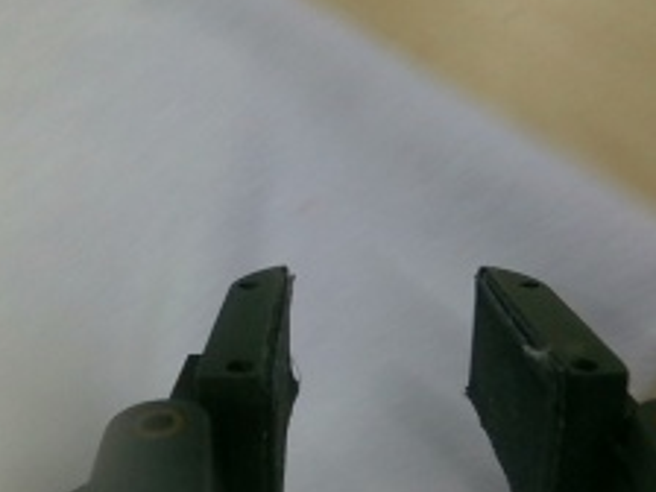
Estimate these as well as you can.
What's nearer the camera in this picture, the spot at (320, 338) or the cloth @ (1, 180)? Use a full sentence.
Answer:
Comparing the spot at (320, 338) with the cloth @ (1, 180), the nearer to the camera is the spot at (320, 338).
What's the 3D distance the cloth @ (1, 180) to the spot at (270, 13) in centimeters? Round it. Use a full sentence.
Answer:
The cloth @ (1, 180) and the spot at (270, 13) are 12 cm apart.
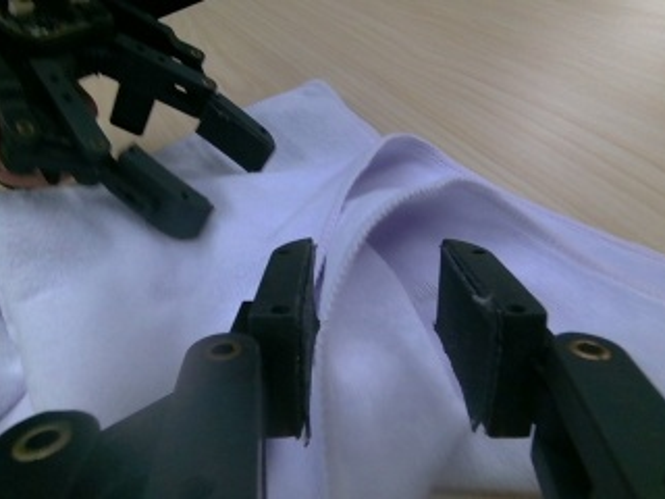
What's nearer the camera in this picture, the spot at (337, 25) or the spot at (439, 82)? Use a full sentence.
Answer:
Comparing the spot at (337, 25) with the spot at (439, 82), the nearer to the camera is the spot at (439, 82).
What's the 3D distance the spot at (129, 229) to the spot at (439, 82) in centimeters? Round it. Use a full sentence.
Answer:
The spot at (129, 229) and the spot at (439, 82) are 21 cm apart.
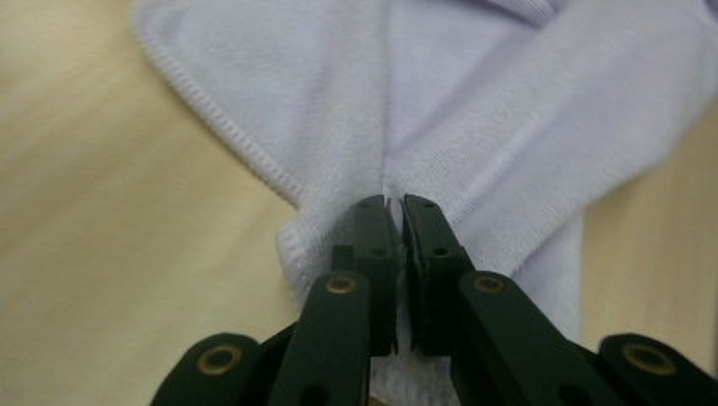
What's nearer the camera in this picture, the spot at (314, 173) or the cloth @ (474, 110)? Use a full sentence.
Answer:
Comparing the spot at (314, 173) with the cloth @ (474, 110), the nearer to the camera is the spot at (314, 173).
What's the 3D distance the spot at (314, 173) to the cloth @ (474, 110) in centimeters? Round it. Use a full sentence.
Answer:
The spot at (314, 173) and the cloth @ (474, 110) are 9 cm apart.
